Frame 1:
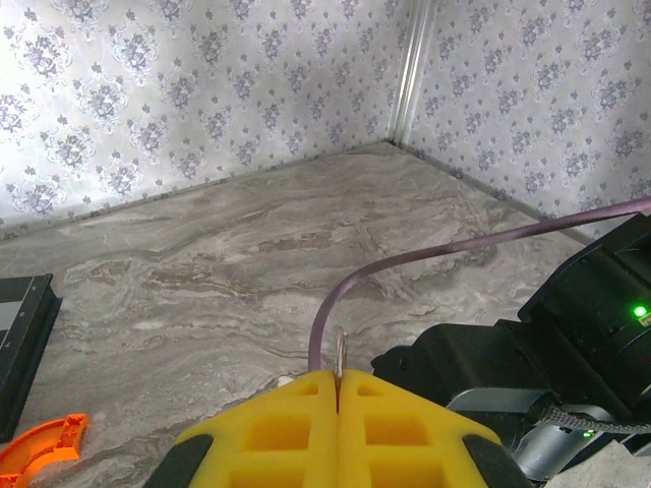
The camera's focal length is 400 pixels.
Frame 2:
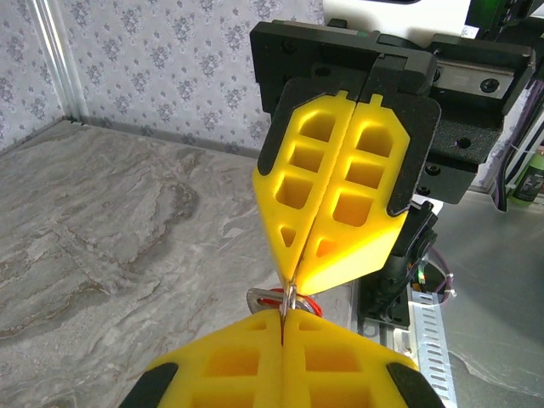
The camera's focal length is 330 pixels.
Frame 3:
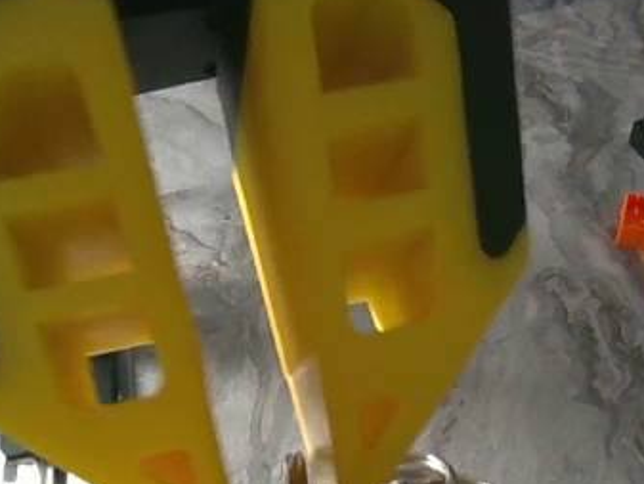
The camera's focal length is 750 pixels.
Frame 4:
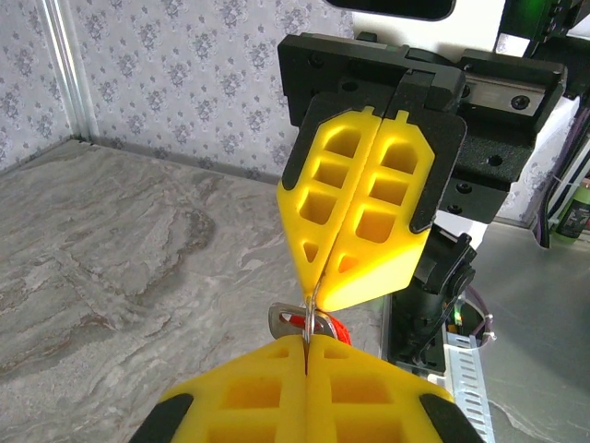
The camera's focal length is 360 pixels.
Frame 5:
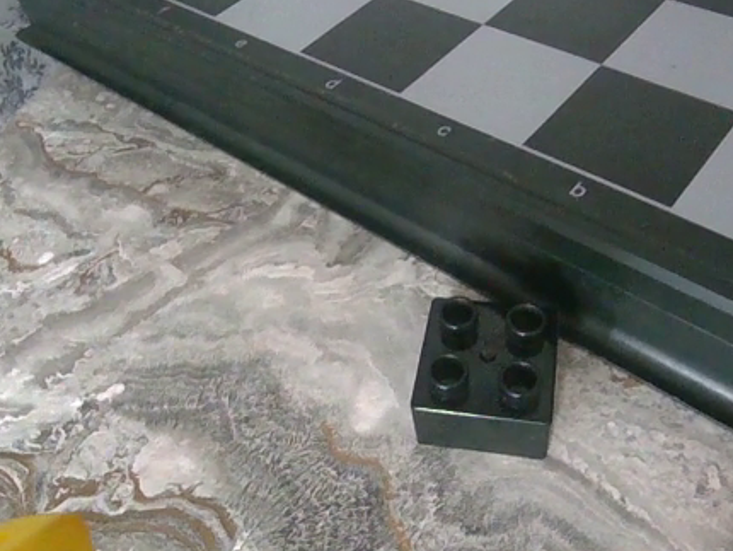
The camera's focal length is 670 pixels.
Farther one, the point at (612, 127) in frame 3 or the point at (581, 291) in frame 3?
the point at (612, 127) in frame 3
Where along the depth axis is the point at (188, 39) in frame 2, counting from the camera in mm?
697mm
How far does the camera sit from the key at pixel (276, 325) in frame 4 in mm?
121mm
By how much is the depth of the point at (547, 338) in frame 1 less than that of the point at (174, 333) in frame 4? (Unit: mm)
237mm
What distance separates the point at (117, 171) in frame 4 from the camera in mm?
721mm
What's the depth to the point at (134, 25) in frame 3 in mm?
114mm
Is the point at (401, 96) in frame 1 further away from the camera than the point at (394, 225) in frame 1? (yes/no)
yes
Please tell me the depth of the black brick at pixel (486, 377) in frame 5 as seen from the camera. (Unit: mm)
154mm
